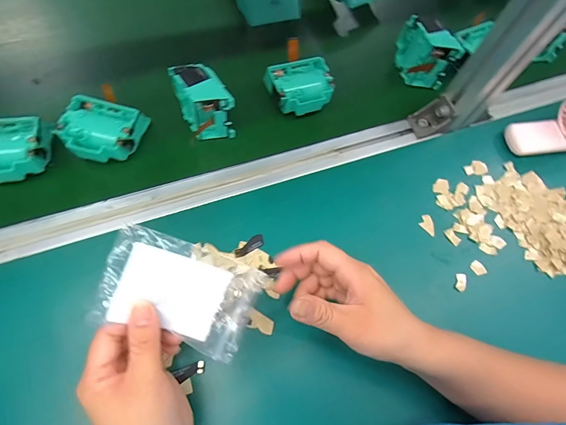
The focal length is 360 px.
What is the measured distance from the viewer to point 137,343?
10.00 inches

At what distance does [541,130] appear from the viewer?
18.55 inches

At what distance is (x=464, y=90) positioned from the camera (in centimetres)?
42.9

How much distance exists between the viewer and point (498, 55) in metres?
0.377

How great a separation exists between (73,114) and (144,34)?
24.3 centimetres

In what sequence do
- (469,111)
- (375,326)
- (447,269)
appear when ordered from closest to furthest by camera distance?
(375,326) → (447,269) → (469,111)

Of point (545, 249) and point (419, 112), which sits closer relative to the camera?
point (545, 249)

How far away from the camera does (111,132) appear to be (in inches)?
15.66

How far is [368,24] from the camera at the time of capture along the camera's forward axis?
55.5 centimetres

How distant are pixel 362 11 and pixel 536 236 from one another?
0.413 meters

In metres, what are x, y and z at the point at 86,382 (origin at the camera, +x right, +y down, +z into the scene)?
(-0.139, 0.120, 0.252)

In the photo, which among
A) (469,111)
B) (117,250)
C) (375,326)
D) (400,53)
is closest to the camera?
(117,250)

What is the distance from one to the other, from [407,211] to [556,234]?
0.175 metres

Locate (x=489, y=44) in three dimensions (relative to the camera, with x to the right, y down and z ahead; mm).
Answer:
(223, -181, 384)

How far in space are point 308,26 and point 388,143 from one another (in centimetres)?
23.9

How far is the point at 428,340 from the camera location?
295 millimetres

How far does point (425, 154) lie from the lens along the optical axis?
46.4 cm

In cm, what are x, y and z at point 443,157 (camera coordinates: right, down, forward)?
(21.1, -7.2, 46.7)

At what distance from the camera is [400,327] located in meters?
0.284

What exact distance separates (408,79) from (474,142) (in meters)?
0.126

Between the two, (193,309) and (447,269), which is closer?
(193,309)

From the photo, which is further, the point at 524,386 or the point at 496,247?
the point at 496,247

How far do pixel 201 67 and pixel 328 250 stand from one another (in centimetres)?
25.2
